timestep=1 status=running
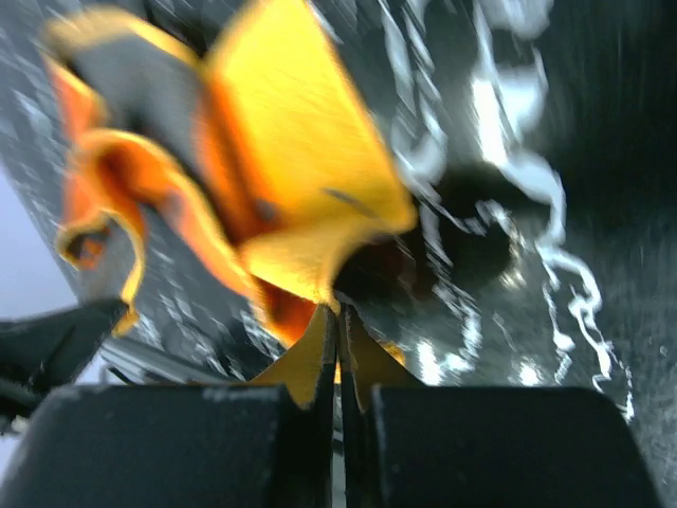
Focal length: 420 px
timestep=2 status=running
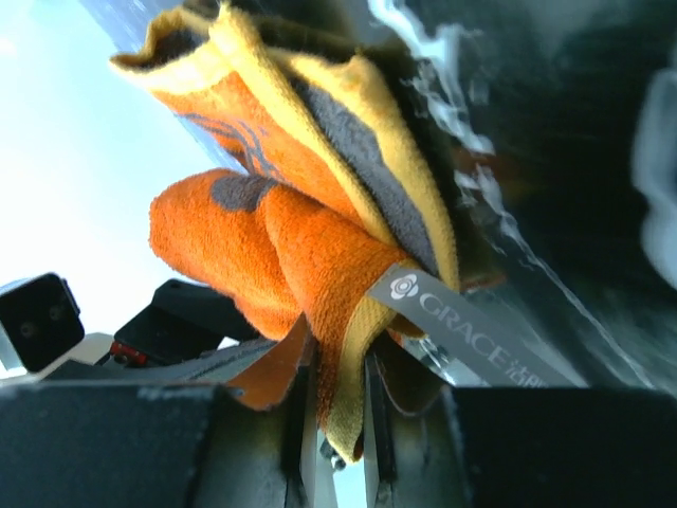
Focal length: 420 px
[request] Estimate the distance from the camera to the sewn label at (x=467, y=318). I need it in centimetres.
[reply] 10.5
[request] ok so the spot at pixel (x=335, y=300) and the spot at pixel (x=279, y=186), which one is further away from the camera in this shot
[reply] spot at pixel (x=279, y=186)
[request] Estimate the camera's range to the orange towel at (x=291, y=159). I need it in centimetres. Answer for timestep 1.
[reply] 20.8
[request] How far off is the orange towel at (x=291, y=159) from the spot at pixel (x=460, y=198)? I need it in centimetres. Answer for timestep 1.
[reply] 8.8
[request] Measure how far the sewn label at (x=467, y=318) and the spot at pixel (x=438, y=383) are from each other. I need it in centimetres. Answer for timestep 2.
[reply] 3.1
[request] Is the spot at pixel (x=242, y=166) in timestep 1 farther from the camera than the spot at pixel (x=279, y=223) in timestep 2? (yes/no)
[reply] yes
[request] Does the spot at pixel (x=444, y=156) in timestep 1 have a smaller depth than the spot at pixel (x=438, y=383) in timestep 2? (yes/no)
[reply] no
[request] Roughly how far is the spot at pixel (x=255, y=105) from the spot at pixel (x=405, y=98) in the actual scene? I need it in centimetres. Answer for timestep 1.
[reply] 8.3
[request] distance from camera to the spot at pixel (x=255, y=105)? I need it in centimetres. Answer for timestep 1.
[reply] 20.7
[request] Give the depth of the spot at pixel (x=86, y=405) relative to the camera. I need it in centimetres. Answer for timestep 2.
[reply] 3.3
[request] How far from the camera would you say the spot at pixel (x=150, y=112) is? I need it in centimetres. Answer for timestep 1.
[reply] 23.9
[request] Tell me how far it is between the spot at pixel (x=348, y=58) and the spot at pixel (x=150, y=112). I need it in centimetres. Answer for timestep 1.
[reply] 13.4
